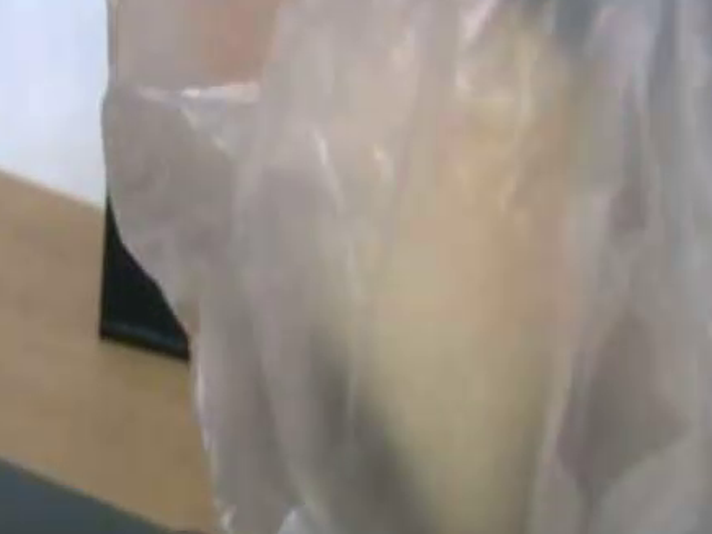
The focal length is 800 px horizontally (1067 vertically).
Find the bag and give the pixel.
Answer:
[554, 286]

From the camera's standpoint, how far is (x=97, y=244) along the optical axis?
55.8cm

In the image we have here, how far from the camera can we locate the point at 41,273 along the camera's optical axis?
507 millimetres

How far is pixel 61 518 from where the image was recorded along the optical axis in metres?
0.340

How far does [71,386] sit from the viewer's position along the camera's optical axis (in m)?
0.421

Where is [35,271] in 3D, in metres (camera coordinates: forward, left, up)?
(0.509, 0.204, -0.003)

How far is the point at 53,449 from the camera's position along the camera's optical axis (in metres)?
0.380

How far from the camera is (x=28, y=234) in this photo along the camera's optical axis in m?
0.546

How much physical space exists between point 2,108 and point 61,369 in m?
0.248

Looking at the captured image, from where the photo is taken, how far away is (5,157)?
62.1cm

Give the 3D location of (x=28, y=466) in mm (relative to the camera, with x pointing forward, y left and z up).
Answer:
(365, 151, -70)

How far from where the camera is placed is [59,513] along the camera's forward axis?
341 mm
